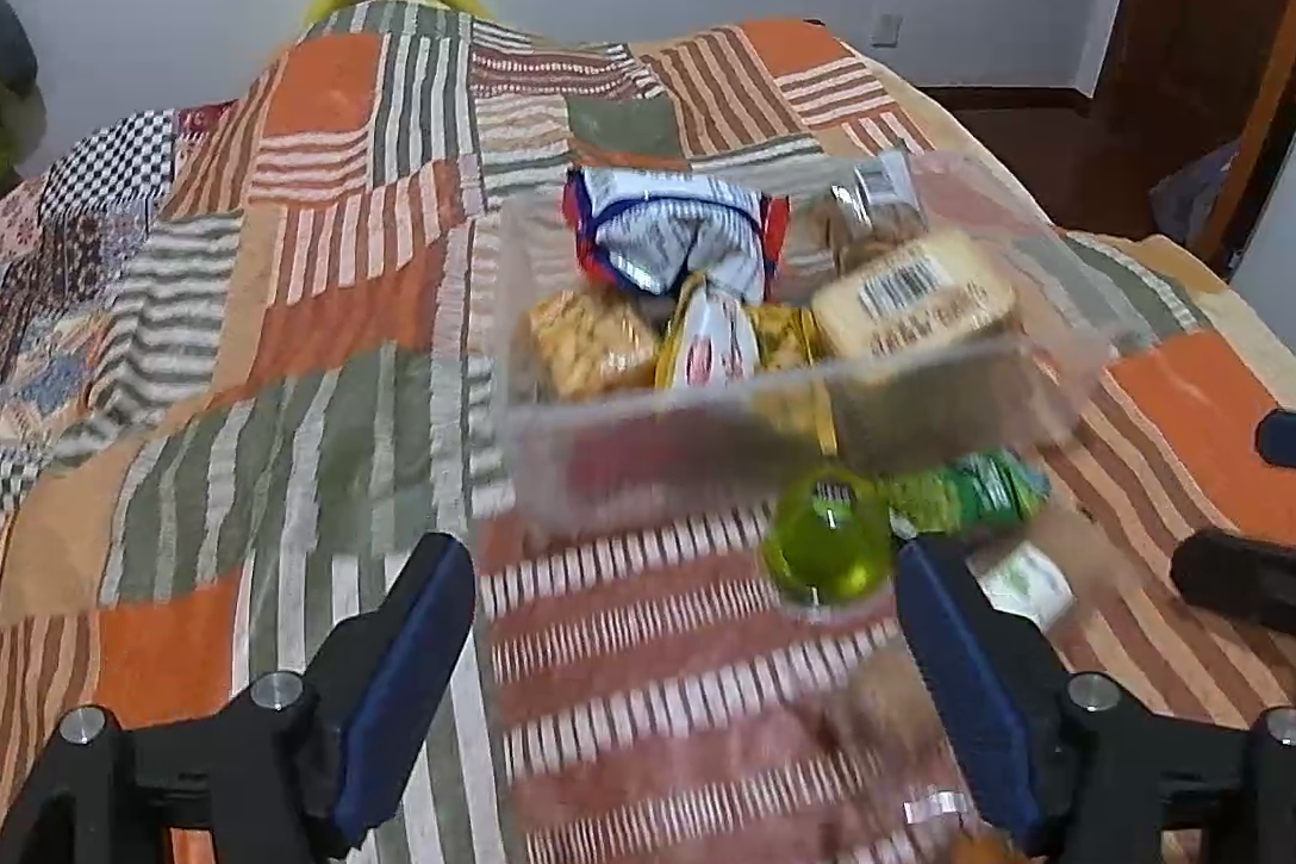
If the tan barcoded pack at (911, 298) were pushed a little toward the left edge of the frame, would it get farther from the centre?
no
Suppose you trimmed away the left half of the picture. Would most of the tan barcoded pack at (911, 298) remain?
yes
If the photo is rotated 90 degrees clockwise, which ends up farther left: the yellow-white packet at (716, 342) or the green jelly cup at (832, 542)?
the green jelly cup
